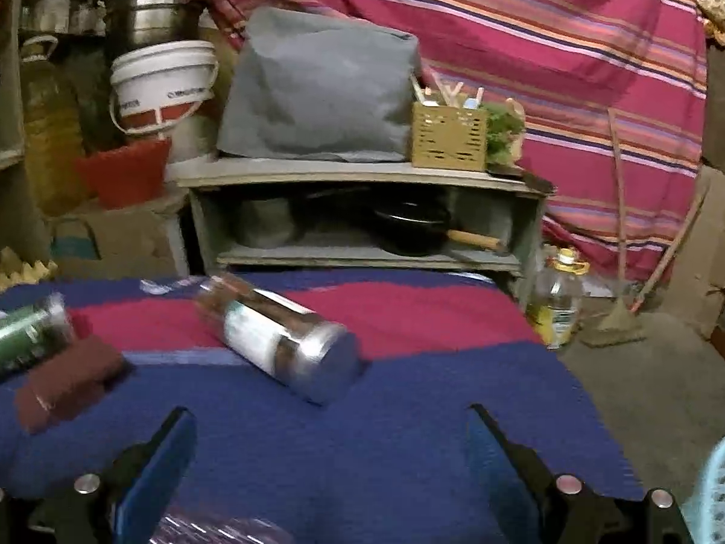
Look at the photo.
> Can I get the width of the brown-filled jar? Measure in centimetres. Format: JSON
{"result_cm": 5.4}
